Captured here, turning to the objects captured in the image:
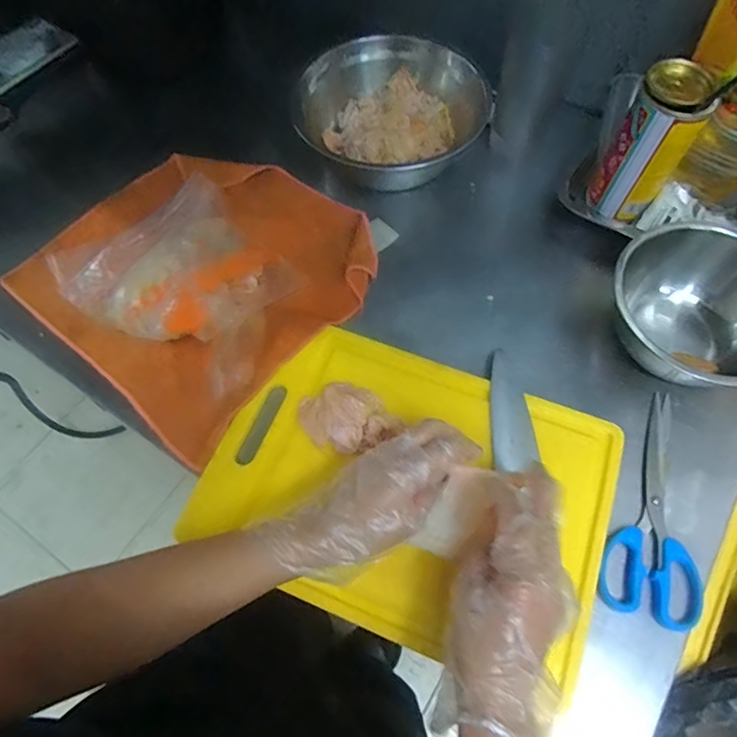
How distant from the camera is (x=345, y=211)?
0.581 m

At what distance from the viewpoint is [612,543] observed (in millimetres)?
422

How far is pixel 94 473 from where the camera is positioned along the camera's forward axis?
123.1 centimetres

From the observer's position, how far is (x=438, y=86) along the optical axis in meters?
0.578

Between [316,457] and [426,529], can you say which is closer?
[426,529]

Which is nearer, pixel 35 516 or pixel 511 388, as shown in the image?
pixel 511 388

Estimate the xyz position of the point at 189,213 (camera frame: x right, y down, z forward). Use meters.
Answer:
(-0.197, -0.171, 0.541)

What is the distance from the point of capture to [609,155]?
60.0cm

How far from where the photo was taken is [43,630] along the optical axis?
28.3 cm

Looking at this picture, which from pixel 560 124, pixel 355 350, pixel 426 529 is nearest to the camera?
pixel 426 529

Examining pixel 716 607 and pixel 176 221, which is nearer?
pixel 176 221

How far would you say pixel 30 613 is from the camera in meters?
0.285

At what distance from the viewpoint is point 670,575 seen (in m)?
0.409

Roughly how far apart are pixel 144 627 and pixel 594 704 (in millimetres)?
349

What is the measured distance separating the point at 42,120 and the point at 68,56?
9.4 centimetres

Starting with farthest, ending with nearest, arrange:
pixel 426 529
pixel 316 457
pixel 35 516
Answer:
pixel 35 516 > pixel 316 457 > pixel 426 529

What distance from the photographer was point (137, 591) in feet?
1.022

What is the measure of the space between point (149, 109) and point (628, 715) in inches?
36.27

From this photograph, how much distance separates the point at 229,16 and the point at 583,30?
49.5cm

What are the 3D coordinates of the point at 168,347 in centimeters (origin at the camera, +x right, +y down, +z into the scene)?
(-20.7, -2.2, 50.8)

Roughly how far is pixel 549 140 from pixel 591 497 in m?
0.435

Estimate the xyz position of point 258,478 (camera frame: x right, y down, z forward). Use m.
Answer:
(-0.099, 0.099, 0.443)

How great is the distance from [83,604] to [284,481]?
0.177m
